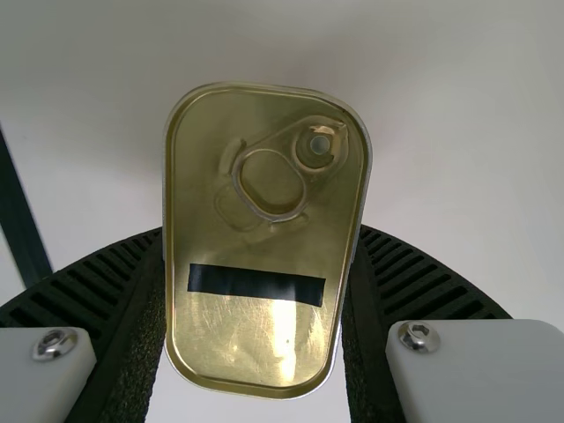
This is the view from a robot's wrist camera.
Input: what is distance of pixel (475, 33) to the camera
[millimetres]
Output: 159 millimeters
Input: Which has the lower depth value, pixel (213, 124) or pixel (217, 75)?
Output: pixel (213, 124)
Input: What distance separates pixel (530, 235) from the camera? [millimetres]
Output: 180 millimeters
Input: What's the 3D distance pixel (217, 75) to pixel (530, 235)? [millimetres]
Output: 179 millimeters
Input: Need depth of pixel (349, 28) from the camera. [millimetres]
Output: 157 millimeters
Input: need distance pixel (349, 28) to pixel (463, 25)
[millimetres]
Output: 53 millimeters
